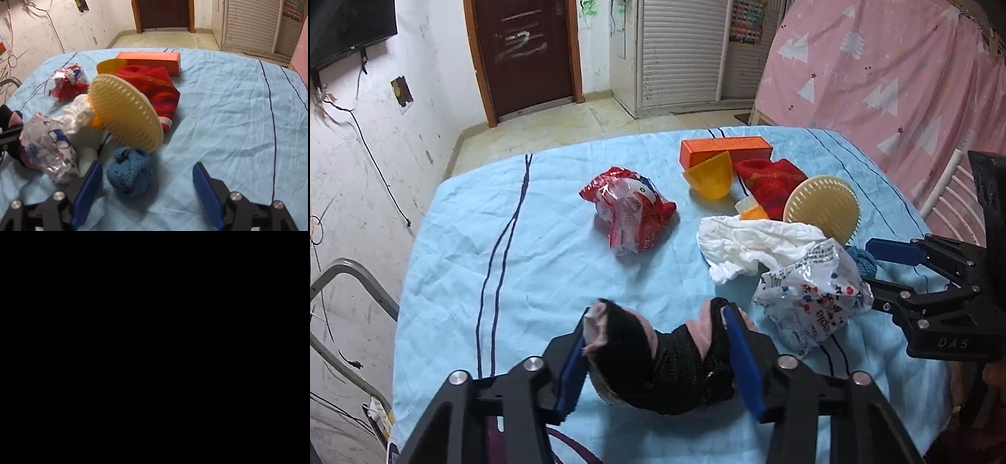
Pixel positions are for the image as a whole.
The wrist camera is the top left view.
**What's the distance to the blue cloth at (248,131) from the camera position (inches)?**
~5.4 inches

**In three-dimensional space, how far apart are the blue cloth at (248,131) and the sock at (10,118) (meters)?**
~0.282 meters

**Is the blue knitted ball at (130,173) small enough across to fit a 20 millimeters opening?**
No

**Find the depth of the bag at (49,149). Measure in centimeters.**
~9.5 centimeters

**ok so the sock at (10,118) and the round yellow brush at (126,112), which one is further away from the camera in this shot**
The sock

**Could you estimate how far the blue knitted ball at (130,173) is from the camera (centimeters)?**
~10.3 centimeters

